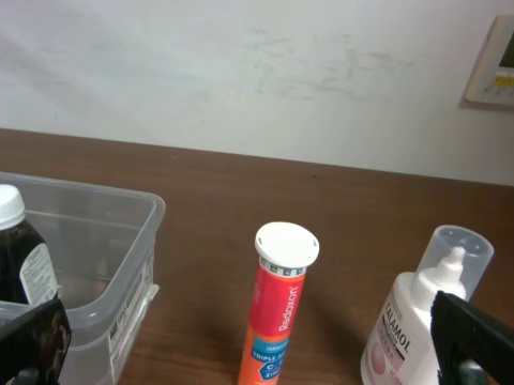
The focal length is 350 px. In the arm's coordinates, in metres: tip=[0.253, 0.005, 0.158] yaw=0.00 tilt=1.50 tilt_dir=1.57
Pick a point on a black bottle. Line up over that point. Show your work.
Black bottle: at (16, 267)
Going straight down, the gripper lands: below the picture
Error right in the picture ≈ -0.147 m
Error up in the picture ≈ 0.120 m
Picture right, in the arm's axes = (cos(yaw), sin(yaw)) = (cos(0.00), sin(0.00)) = (1.000, 0.000)
Picture up, in the arm's axes = (-sin(yaw), cos(yaw)) = (0.000, 1.000)
Move = error right · picture right + error up · picture up = -0.147 · (1.000, 0.000) + 0.120 · (0.000, 1.000) = (-0.147, 0.120) m
New position = tip + move = (0.253, 0.005) + (-0.147, 0.120) = (0.106, 0.125) m
Length of the move = √((-0.147)² + 0.120²) = 0.190 m
Already lined up (within 0.02 m)? 0.190 ≥ 0.02, so no
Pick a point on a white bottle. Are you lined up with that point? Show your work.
White bottle: at (399, 363)
Going straight down, the gripper lands: below the picture
Error right in the picture ≈ 0.115 m
Error up in the picture ≈ 0.073 m
Picture right, in the arm's axes = (cos(yaw), sin(yaw)) = (cos(0.00), sin(0.00)) = (1.000, 0.000)
Picture up, in the arm's axes = (-sin(yaw), cos(yaw)) = (0.000, 1.000)
Move = error right · picture right + error up · picture up = 0.115 · (1.000, 0.000) + 0.073 · (0.000, 1.000) = (0.115, 0.073) m
New position = tip + move = (0.253, 0.005) + (0.115, 0.073) = (0.368, 0.078) m
Length of the move = √(0.115² + 0.073²) = 0.136 m
Lined up (within 0.02 m)? 0.136 ≥ 0.02, so no
